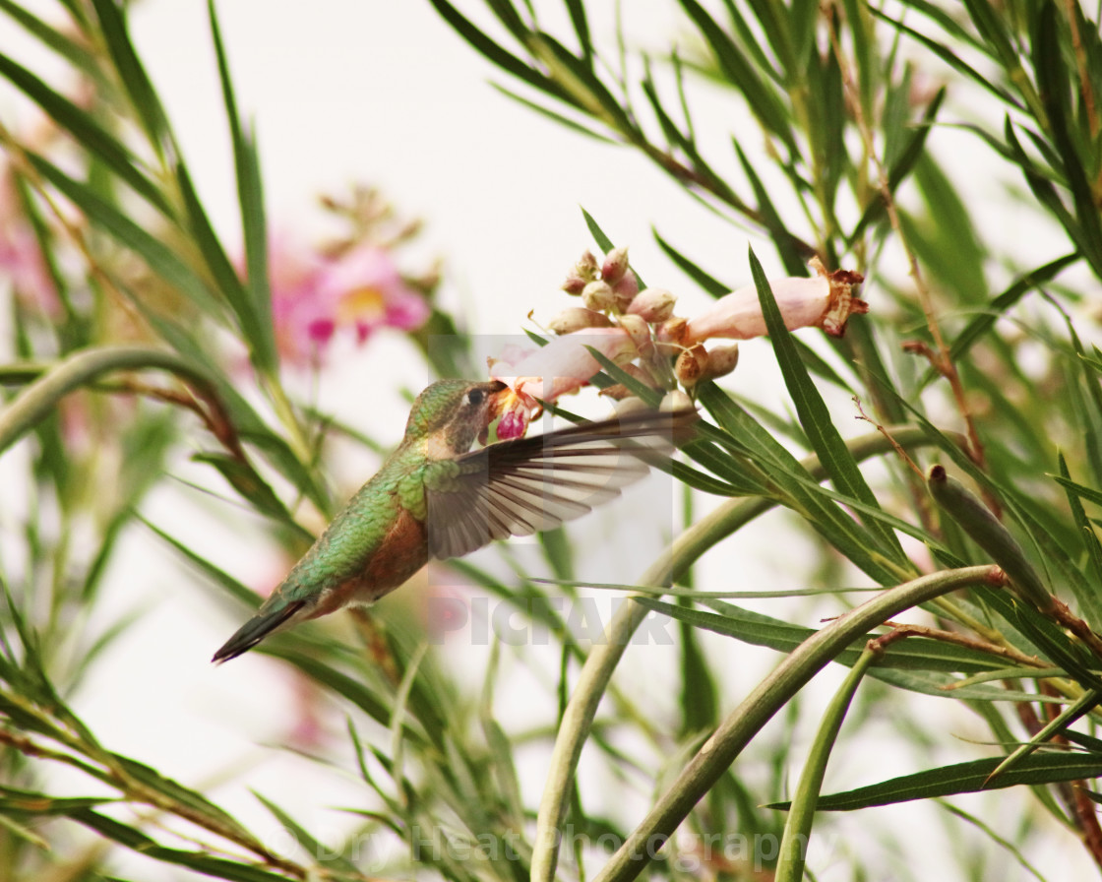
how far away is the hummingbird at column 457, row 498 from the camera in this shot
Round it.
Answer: 0.37 m
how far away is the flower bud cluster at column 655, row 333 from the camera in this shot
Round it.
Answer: 0.30 m
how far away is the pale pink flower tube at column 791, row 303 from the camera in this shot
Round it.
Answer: 0.32 m
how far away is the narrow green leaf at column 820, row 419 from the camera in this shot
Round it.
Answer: 0.27 m
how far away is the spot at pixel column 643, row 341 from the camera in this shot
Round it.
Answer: 0.30 m
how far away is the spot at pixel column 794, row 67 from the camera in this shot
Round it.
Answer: 0.36 m
